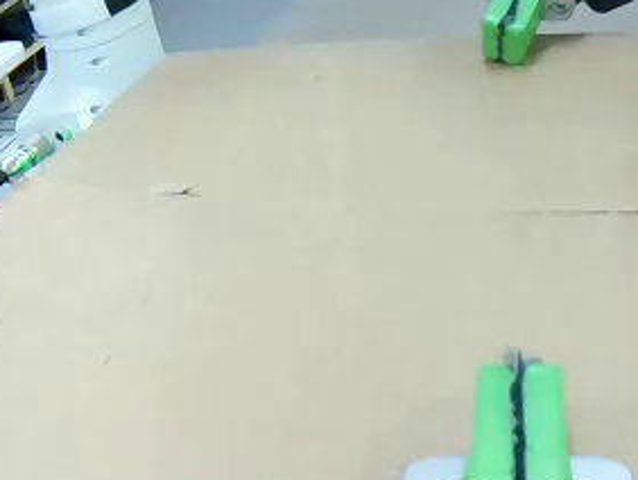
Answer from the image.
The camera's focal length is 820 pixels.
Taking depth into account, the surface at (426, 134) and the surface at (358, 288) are 0.081 metres apart.
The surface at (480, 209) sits 0.227 metres from the camera.
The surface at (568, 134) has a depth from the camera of 0.251 metres.
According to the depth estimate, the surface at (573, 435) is 0.156 metres from the camera.
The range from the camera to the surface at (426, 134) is 0.269 metres.
